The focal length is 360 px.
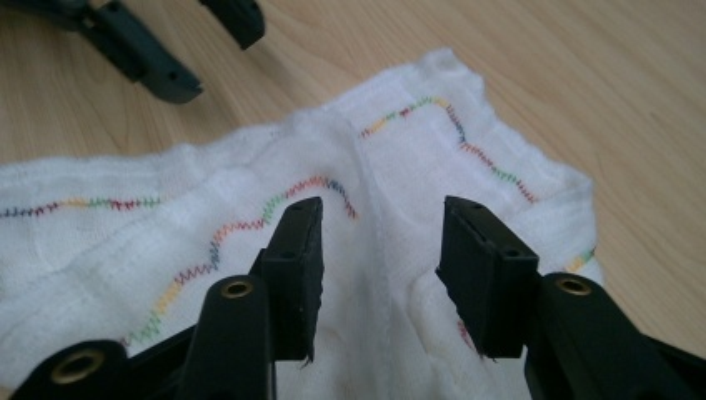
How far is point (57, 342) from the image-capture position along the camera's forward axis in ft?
0.33

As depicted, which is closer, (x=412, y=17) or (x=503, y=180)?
(x=503, y=180)

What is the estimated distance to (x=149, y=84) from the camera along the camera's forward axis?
14.1 cm

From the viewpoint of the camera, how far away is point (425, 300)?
0.453ft

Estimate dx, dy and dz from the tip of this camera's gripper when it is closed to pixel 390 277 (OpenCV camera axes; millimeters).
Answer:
(7, 26, 39)

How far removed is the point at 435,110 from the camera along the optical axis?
205 mm

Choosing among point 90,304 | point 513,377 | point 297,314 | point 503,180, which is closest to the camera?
point 297,314

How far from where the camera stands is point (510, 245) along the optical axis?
0.07 m

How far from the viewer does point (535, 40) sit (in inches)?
10.00

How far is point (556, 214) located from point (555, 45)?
15.9 centimetres

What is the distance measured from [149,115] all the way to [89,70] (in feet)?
0.16

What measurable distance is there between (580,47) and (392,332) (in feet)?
0.82

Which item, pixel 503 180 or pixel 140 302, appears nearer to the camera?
pixel 140 302

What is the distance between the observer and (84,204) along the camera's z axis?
0.16 m

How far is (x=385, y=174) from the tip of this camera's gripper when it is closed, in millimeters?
71

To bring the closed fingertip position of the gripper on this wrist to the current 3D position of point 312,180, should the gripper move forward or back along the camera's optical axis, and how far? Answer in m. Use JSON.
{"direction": "forward", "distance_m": 0.053}

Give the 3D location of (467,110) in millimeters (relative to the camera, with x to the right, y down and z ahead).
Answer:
(65, -50, 204)

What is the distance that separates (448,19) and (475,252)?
0.741 ft

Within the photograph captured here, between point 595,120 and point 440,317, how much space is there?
170mm

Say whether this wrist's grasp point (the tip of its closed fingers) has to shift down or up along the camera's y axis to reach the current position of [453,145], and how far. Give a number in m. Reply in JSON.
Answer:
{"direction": "up", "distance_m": 0.036}

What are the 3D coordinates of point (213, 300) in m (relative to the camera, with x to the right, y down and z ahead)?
(-0.024, 0.018, 0.063)

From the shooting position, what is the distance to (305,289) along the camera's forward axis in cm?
7.1

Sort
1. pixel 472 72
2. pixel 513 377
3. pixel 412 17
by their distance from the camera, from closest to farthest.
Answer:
1. pixel 513 377
2. pixel 472 72
3. pixel 412 17

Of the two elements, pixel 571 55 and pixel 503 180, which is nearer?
pixel 503 180

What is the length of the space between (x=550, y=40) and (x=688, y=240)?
0.15 metres

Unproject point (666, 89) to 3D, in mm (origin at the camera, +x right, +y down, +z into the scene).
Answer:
(214, -75, 245)

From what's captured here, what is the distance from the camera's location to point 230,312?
6.1cm
